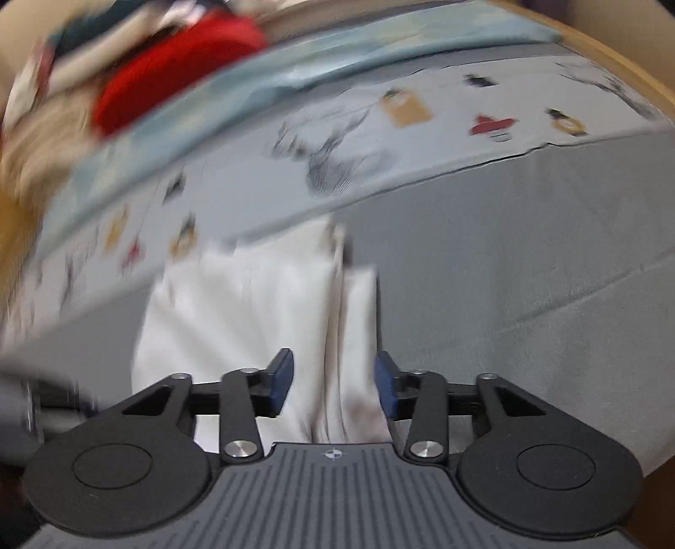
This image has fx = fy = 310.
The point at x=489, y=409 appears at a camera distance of 0.070 m.
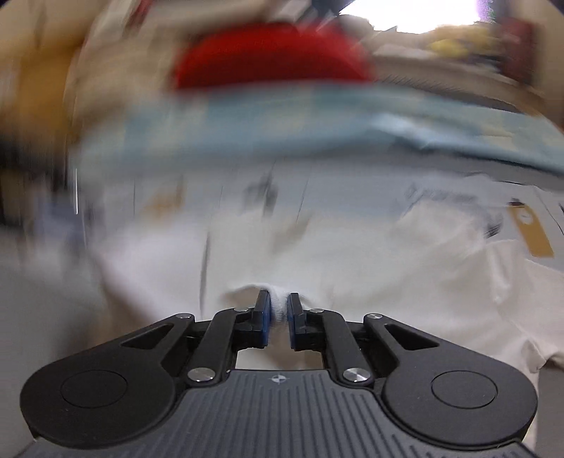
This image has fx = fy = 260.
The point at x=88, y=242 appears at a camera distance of 0.400 m.
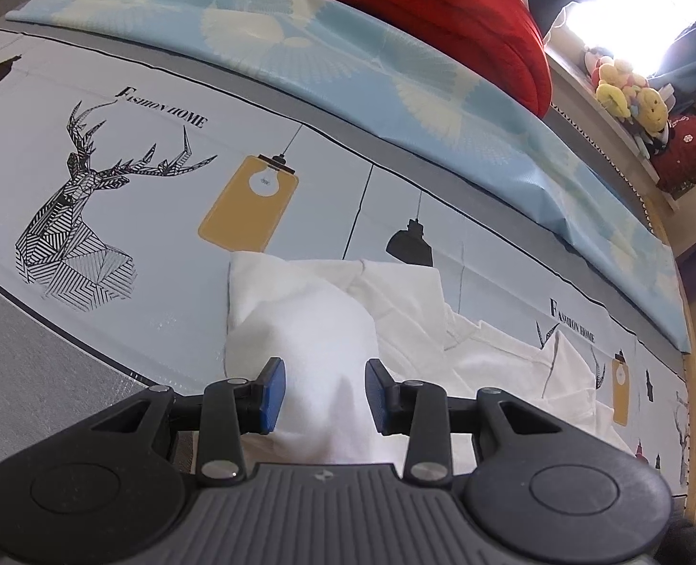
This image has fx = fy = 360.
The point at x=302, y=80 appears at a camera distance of 0.418 m.
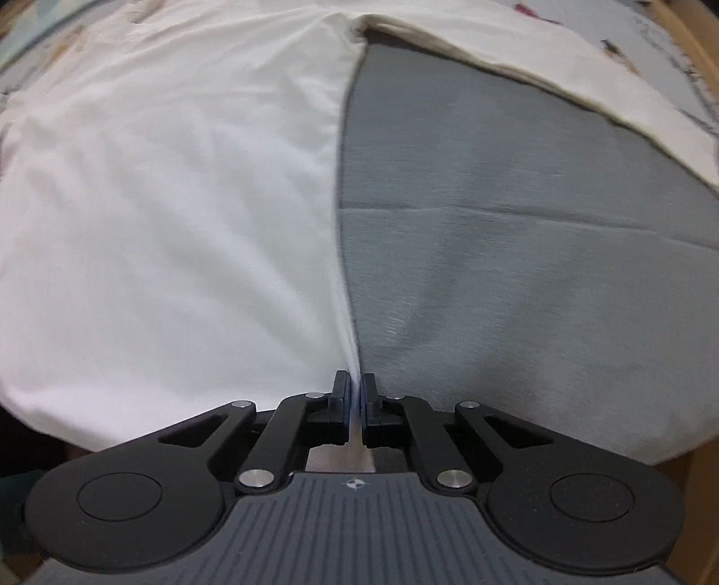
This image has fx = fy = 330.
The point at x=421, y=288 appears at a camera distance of 0.199 m.
